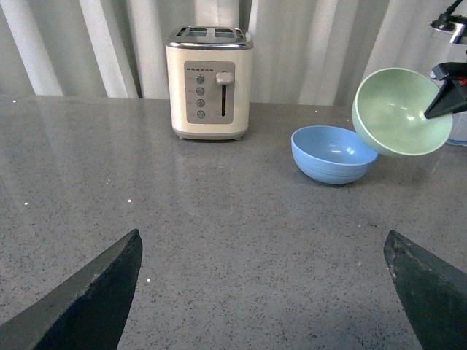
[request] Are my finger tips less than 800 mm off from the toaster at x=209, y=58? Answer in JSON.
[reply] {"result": true}
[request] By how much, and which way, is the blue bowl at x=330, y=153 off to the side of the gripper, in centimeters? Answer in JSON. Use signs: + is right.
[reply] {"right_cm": 16.3}
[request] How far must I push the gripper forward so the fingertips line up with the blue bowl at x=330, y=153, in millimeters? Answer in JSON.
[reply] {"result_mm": 390}
